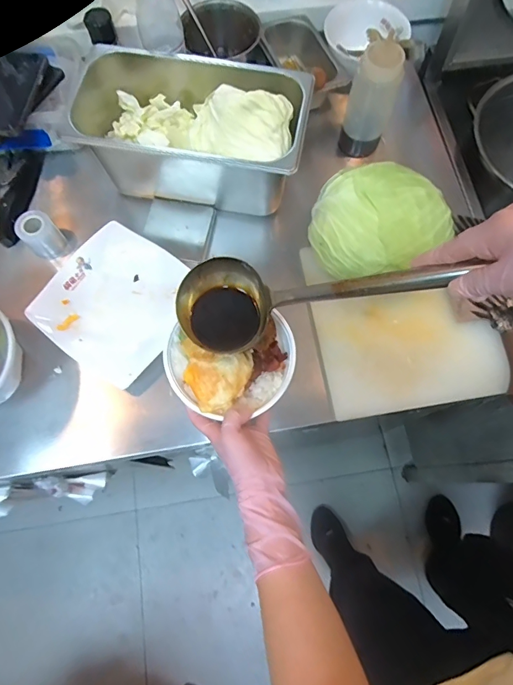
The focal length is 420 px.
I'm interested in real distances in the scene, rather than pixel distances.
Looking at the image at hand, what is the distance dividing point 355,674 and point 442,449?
0.728 m

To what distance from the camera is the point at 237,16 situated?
71.2 cm

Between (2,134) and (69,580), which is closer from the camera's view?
(2,134)

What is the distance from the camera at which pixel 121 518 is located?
1275 mm

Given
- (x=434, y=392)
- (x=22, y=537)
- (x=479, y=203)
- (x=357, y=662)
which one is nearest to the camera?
(x=357, y=662)

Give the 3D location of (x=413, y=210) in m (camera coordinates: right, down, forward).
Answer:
(0.206, -0.174, 0.553)

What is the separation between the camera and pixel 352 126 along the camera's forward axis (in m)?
0.671

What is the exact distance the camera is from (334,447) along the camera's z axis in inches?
52.43

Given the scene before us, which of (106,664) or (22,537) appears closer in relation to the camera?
(106,664)

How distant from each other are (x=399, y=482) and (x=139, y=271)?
1053 mm

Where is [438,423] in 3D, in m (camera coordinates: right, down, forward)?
(0.421, 0.188, 0.974)

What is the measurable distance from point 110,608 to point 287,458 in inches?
25.86

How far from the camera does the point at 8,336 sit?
0.552 meters

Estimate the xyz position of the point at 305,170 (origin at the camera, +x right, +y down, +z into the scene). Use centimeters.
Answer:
(9.5, -33.1, 80.8)

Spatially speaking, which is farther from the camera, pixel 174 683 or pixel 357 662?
pixel 174 683

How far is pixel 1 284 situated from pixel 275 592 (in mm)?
681

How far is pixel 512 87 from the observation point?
831 millimetres

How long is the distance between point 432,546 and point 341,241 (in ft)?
3.504

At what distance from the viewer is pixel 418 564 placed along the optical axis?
1.213m

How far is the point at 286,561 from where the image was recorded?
15.67 inches

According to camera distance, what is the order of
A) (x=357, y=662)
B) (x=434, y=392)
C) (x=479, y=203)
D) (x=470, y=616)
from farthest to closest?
1. (x=470, y=616)
2. (x=479, y=203)
3. (x=434, y=392)
4. (x=357, y=662)

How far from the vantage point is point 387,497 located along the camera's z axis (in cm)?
129.4

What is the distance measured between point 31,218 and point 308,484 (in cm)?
104.6
